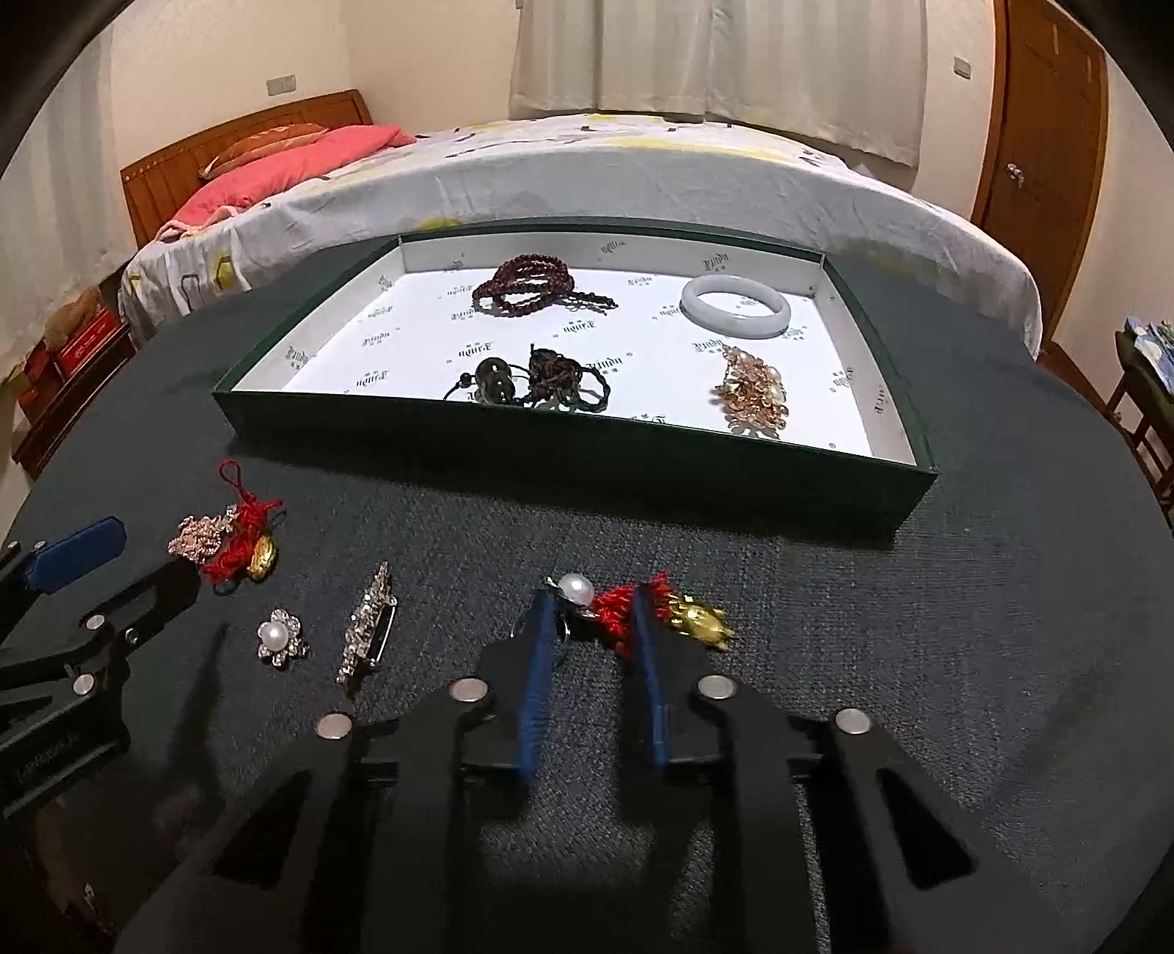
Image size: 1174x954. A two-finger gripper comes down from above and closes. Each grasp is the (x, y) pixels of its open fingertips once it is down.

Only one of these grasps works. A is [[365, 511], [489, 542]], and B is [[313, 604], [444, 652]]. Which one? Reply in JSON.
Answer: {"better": "B", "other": "misses"}

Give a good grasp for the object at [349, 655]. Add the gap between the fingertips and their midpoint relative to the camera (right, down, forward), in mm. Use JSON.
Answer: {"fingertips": [[331, 618], [414, 634]], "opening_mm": 33, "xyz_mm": [-71, 43, 127]}

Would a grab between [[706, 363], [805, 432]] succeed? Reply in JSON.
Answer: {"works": true}

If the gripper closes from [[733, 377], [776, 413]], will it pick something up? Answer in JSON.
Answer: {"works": false, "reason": "too_narrow"}

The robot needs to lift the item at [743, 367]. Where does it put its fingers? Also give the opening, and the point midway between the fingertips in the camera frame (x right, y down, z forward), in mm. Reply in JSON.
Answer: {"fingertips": [[698, 352], [819, 448]], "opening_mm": 79, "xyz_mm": [73, -44, 191]}

